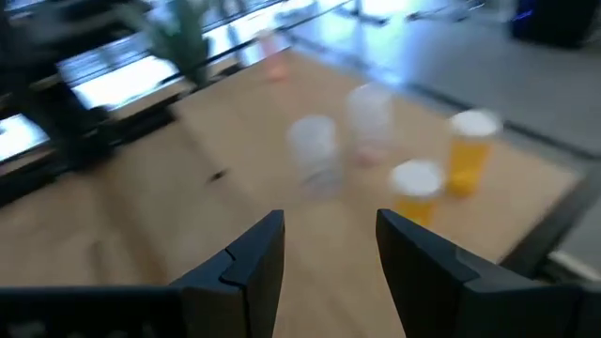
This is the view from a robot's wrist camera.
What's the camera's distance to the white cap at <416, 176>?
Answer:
Close to 18 centimetres.
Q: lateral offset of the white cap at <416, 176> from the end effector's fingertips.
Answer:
Roughly 6 centimetres to the right.
